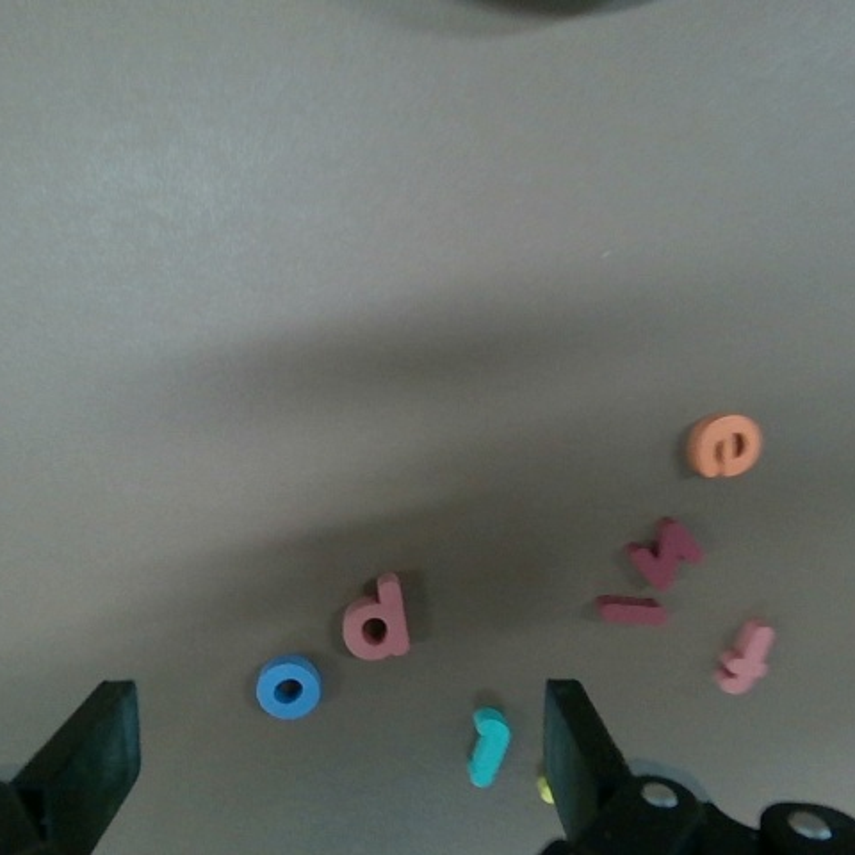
Q1. Moving 180 millimetres along the pointing direction, do the gripper's fingertips overshoot the salmon-red bowl-and-stem letter at column 378, row 618?
A1. Yes.

Q2. which way from the jaws is the teal hooked stroke at column 488, row 745 in the image, right or left?
A2. Right.

Q3. Relative to the line the gripper points along, is the salmon-red bowl-and-stem letter at column 378, row 618 more than 51 millimetres off?
A3. No.

Q4. Would the fingertips undershoot the level of the teal hooked stroke at column 488, row 745 were the gripper moved 200 millimetres forward along its axis?
A4. No.

